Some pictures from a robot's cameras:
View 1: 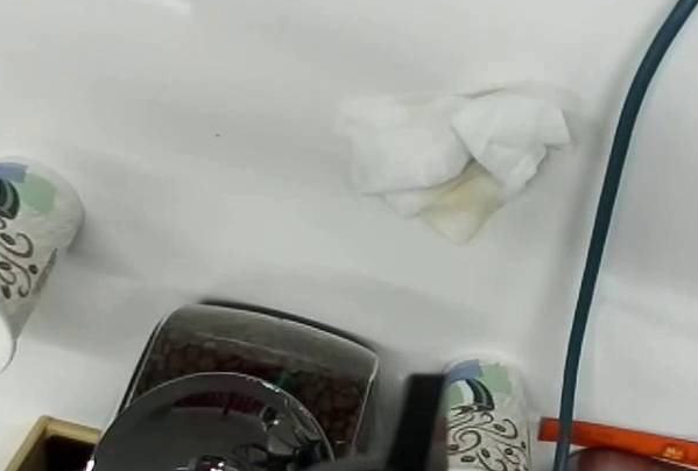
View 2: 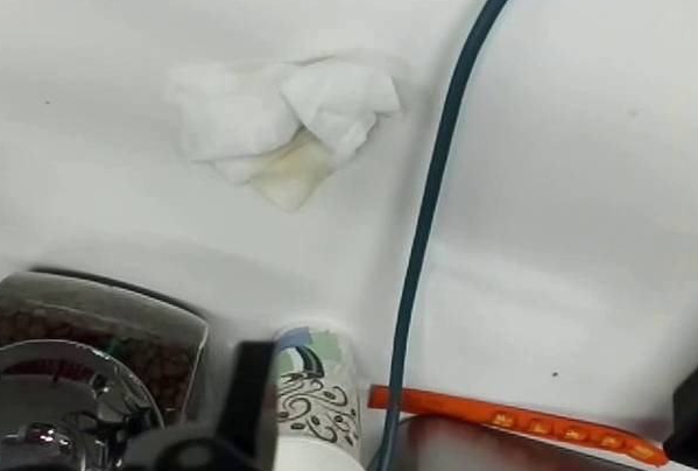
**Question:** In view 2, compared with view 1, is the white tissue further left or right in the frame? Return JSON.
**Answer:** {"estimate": "left"}

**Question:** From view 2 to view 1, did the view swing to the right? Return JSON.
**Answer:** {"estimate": "no"}

